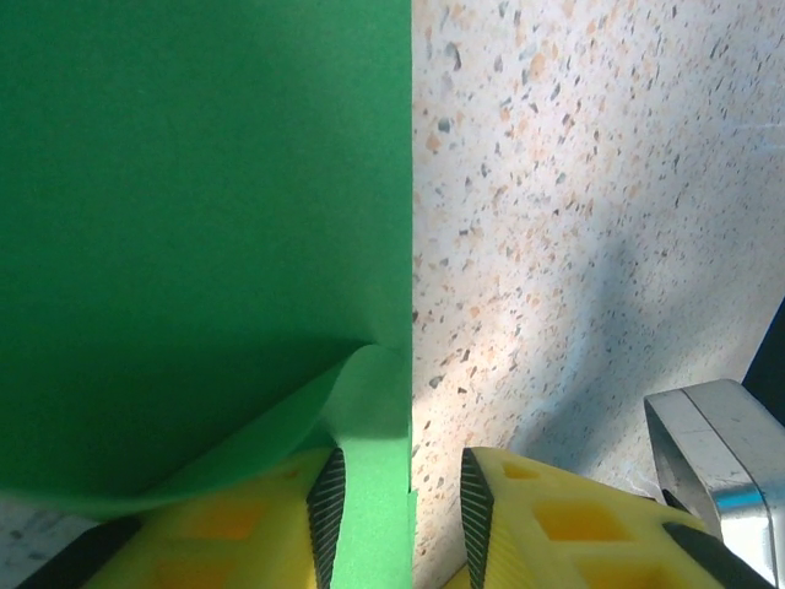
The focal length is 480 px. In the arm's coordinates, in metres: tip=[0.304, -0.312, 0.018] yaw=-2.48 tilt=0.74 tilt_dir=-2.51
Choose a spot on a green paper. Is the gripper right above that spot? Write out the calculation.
Green paper: at (205, 156)
Spot straight below the gripper: (380, 453)
Error right in the image ≈ -0.023 m
Error up in the image ≈ 0.062 m
Image right, in the arm's axes = (cos(yaw), sin(yaw)) = (cos(-2.48), sin(-2.48)) = (-0.789, -0.614)
Image up, in the arm's axes = (-sin(yaw), cos(yaw)) = (0.614, -0.789)
Move = error right × image right + error up × image up = -0.023 × (-0.789, -0.614) + 0.062 × (0.614, -0.789) = (0.056, -0.035) m
Target = tip + move = (0.304, -0.312) + (0.056, -0.035) = (0.360, -0.347) m
Distance to move = √(0.056² + (-0.035)²) = 0.066 m
Lined up (within 0.02 m)? 0.066 ≥ 0.02, so no
